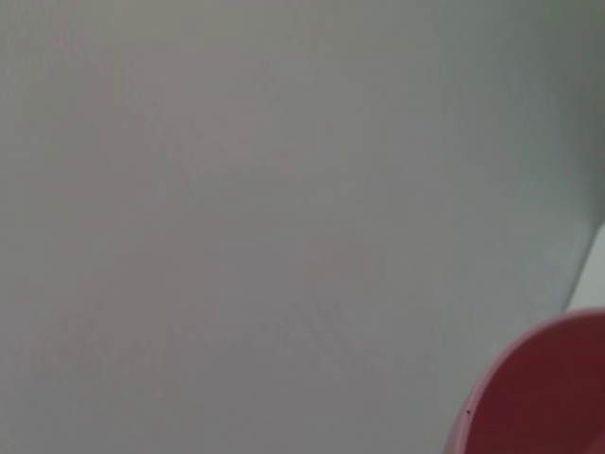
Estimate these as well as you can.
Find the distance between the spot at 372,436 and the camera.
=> It's about 41.3 cm away.
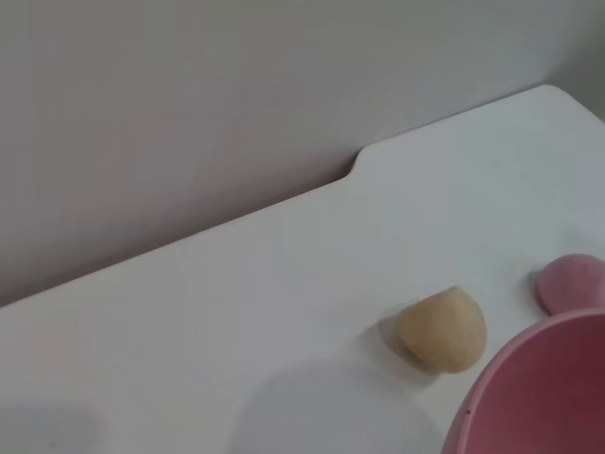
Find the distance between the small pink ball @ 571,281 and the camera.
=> It's about 45.6 cm away.
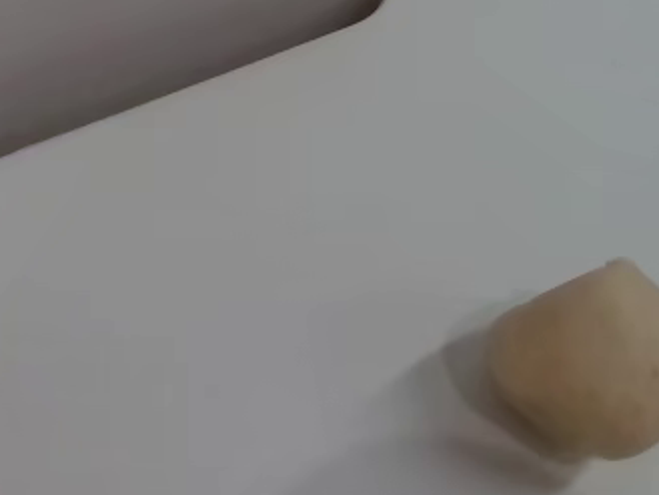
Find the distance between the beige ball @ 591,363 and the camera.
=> It's about 33.6 cm away.
